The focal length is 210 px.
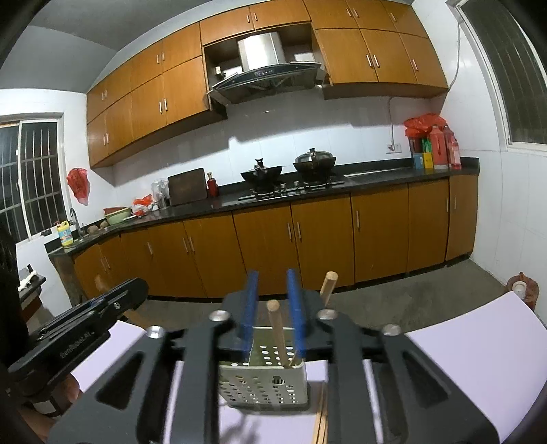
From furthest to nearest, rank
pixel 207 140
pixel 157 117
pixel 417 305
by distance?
pixel 207 140
pixel 157 117
pixel 417 305

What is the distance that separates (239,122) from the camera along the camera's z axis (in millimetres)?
1758

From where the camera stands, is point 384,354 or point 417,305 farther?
point 417,305

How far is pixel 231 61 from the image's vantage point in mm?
1570

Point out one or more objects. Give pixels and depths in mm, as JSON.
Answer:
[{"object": "black countertop", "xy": [392, 178], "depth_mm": 1250}, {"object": "perforated utensil holder", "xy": [263, 386], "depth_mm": 202}]

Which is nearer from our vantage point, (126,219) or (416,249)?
(416,249)

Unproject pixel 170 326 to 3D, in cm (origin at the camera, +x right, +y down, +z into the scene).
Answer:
(-79.5, 80.2, 133.5)

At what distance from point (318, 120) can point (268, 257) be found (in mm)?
1236

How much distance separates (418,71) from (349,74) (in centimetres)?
66.8

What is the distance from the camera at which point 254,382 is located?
19.9cm

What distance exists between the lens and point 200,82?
132.8cm

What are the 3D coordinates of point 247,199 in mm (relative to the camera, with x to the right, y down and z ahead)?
(-179, -157, 1447)

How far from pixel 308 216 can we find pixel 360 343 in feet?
4.183

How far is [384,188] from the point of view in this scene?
1213mm

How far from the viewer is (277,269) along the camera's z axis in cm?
145.0

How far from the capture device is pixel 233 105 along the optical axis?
1.718 metres

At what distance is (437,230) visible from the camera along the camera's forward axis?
4.014ft

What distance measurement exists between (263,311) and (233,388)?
4.211 ft
